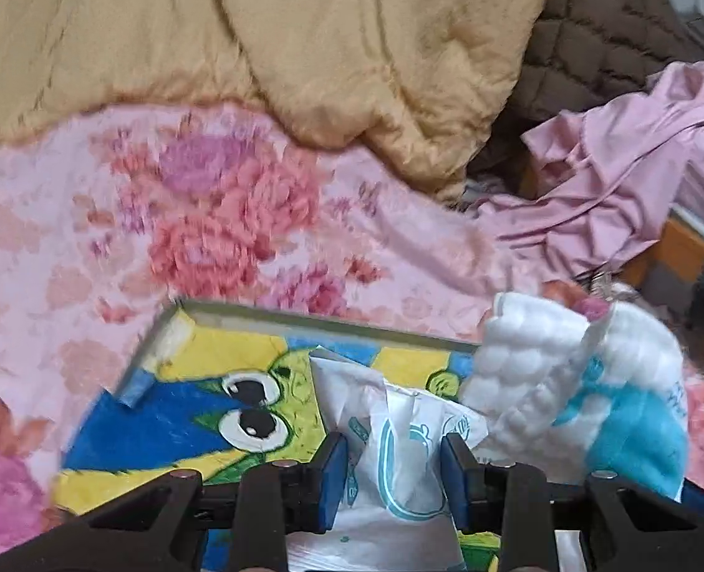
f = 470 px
Input: please estimate depth for the colourful cartoon picture board seen at x=170, y=427
In cm, please. Digits only.
Output: 33.6
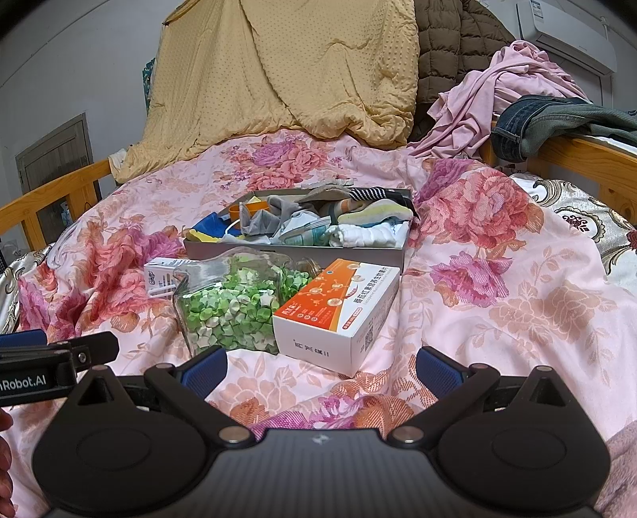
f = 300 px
Input: please estimate depth for the spot at pixel x=470, y=99
In cm, please. Digits only.
Output: 57.0
